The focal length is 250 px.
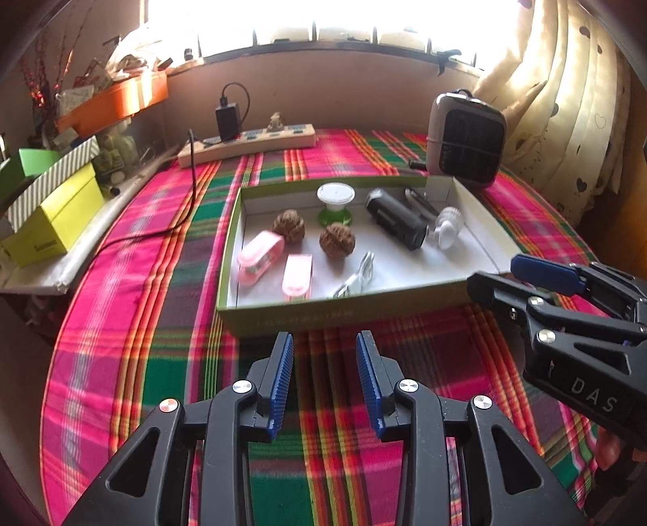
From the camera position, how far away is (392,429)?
6.4 centimetres

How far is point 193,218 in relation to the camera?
255 millimetres

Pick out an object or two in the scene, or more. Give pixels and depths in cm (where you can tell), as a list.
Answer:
- shallow green-rimmed white box (344, 314): 14.9 cm
- black torch (396, 219): 20.7 cm
- small heater (467, 142): 25.6 cm
- white USB cable (356, 279)
- black charger (228, 121): 35.2 cm
- white cap (447, 229): 19.9 cm

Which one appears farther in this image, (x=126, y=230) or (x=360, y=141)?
(x=360, y=141)

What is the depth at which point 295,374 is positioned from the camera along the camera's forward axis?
144 mm

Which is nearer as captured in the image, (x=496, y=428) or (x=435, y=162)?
(x=496, y=428)

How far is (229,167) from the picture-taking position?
1.151 feet

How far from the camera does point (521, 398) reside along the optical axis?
0.118 meters

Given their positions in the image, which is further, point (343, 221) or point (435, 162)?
point (435, 162)

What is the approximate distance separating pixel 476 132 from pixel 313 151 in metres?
0.258

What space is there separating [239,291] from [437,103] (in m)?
0.325

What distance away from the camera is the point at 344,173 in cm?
31.2

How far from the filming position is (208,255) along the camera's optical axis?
0.702ft

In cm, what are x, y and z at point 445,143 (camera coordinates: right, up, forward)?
(16.1, 17.2, 26.6)

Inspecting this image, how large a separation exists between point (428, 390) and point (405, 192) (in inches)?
9.04

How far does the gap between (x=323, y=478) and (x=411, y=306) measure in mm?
118

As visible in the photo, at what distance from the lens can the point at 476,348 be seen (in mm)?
150

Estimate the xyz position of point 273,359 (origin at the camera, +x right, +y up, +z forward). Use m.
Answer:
(-0.020, -0.034, 0.095)
